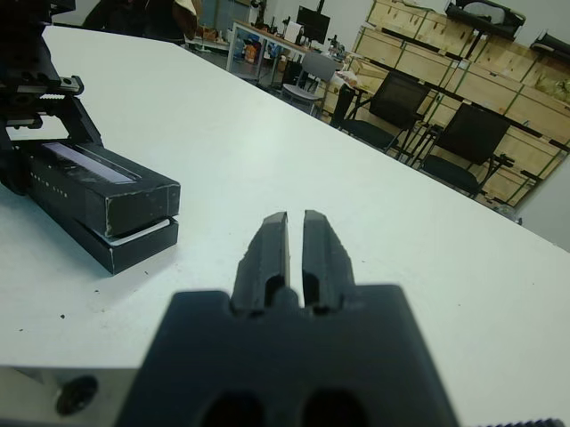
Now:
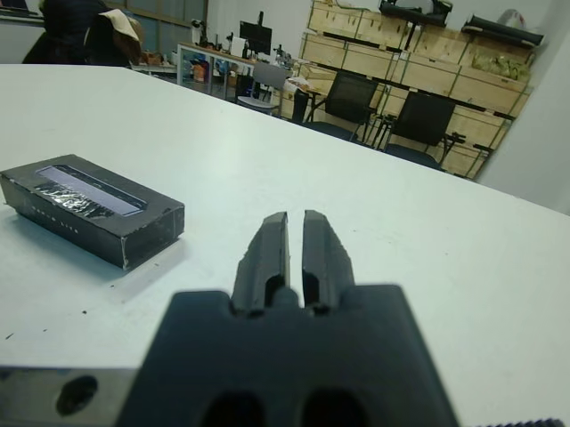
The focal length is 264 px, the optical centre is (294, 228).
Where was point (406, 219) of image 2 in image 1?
[424, 255]
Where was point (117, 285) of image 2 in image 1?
[102, 290]
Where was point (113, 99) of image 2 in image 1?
[154, 77]
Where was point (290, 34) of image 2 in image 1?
[348, 26]
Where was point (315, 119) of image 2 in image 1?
[357, 118]
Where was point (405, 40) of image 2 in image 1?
[468, 48]
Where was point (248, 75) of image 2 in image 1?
[297, 62]
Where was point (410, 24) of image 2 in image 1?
[476, 32]
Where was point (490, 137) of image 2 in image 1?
[541, 165]
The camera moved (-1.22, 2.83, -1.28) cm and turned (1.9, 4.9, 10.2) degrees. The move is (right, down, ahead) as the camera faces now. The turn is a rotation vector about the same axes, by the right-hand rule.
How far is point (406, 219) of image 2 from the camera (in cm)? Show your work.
In image 1: (424, 255)
Lens distortion: small
With the camera's turn undone = (424, 255) rotated by (-1.9, -4.9, -10.2) degrees = (401, 242)
Parallax in y = 242 − 219 = 23 px
Pixels from centre = 242 − 228 = 14 px
Depth = (focal length × move down − pixels from centre × move ahead) / parallax = (264 × 2.83 − 14 × (-1.28)) / 23 = (747.12 − (-17.92)) / 23 = 765.04 / 23 = 33.3 cm
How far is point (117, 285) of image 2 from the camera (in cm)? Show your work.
In image 1: (102, 290)
Lens distortion: small
With the camera's turn undone = (102, 290) rotated by (-1.9, -4.9, -10.2) degrees = (79, 342)
Parallax in y = 342 − 285 = 57 px
Pixels from centre = 342 − 228 = 114 px
Depth = (focal length × move down − pixels from centre × move ahead) / parallax = (264 × 2.83 − 114 × (-1.28)) / 57 = (747.12 − (-145.92)) / 57 = 893.04 / 57 = 15.7 cm
